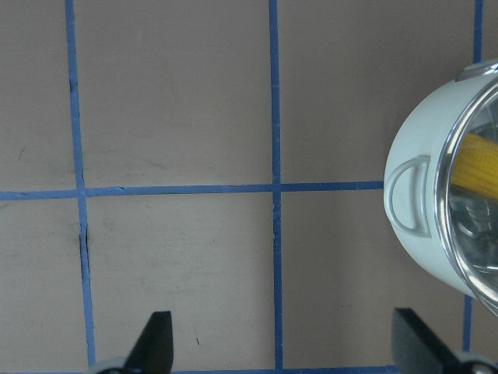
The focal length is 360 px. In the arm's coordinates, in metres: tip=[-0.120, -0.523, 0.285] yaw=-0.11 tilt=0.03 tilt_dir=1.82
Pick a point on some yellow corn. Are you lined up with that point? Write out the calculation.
Yellow corn: at (475, 174)
Where the gripper would land: (263, 217)
Error right in the picture ≈ 0.203 m
Error up in the picture ≈ 0.054 m
Picture right, in the arm's axes = (cos(yaw), sin(yaw)) = (cos(-0.11), sin(-0.11)) = (0.994, -0.110)
Picture up, in the arm's axes = (-sin(yaw), cos(yaw)) = (0.110, 0.994)
Move = error right × picture right + error up × picture up = 0.203 × (0.994, -0.110) + 0.054 × (0.110, 0.994) = (0.208, 0.031) m
Goal = tip + move = (-0.120, -0.523) + (0.208, 0.031) = (0.088, -0.492) m
Distance to move = √(0.208² + 0.031²) = 0.210 m
Lined up (within 0.02 m)? 0.210 ≥ 0.02, so no
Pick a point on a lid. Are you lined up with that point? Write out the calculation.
Lid: at (465, 186)
Where the gripper would land: (263, 217)
Error right in the picture ≈ 0.200 m
Error up in the picture ≈ 0.042 m
Picture right, in the arm's axes = (cos(yaw), sin(yaw)) = (cos(-0.11), sin(-0.11)) = (0.994, -0.110)
Picture up, in the arm's axes = (-sin(yaw), cos(yaw)) = (0.110, 0.994)
Move = error right × picture right + error up × picture up = 0.200 × (0.994, -0.110) + 0.042 × (0.110, 0.994) = (0.203, 0.020) m
Goal = tip + move = (-0.120, -0.523) + (0.203, 0.020) = (0.083, -0.503) m
Distance to move = √(0.203² + 0.020²) = 0.204 m
Lined up (within 0.02 m)? 0.204 ≥ 0.02, so no
